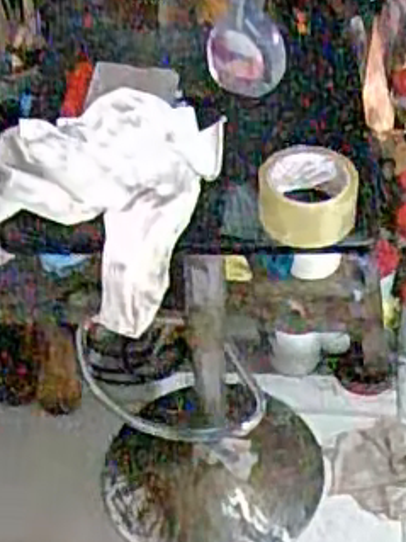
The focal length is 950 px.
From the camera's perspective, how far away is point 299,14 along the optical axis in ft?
4.731

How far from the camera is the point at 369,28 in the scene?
1473 millimetres

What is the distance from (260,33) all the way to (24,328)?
0.755m

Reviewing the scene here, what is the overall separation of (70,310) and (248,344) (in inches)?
12.80

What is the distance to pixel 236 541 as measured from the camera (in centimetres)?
150.1

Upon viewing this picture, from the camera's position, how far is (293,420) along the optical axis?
162.2 cm

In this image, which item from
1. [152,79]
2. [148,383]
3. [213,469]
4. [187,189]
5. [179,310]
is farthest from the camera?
[148,383]

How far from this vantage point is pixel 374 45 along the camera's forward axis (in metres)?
1.516

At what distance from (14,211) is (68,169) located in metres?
0.068

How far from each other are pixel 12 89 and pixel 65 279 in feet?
0.979

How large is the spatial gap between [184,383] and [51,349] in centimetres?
24.6

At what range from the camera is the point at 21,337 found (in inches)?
63.27

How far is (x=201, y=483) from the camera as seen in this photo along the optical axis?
5.068 feet

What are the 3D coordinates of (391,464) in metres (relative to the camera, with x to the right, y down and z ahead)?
(0.320, 0.329, 1.580)

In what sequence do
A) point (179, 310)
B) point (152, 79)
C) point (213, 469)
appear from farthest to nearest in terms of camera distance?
point (213, 469), point (179, 310), point (152, 79)

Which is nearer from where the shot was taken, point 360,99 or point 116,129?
point 116,129

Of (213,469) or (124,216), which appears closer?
(124,216)

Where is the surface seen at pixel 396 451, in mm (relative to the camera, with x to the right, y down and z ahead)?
(327, 305, 1575)

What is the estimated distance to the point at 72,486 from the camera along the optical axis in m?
1.571

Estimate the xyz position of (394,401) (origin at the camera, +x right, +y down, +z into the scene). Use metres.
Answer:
(0.350, 0.239, 1.700)

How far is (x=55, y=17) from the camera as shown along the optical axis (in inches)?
50.37

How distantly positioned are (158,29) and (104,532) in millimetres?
788

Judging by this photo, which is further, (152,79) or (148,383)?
(148,383)
